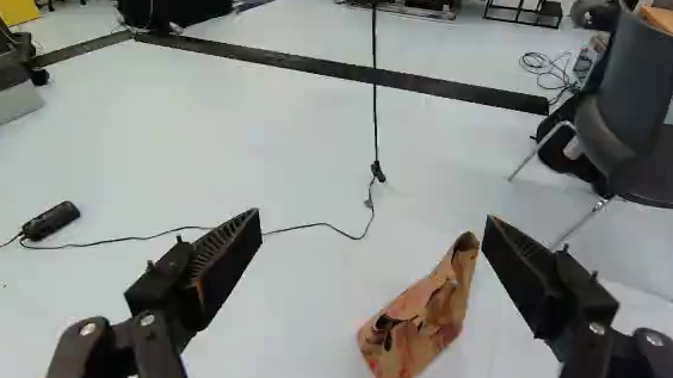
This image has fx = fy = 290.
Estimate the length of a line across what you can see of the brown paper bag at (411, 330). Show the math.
Actual size ≈ 37.6 cm
Endpoints: (371, 368), (471, 276)
Apparent size = √((471 − 371)² + (368 − 276)²) = 136 px
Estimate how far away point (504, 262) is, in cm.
15.4
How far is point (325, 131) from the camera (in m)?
1.689
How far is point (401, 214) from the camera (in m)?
1.244
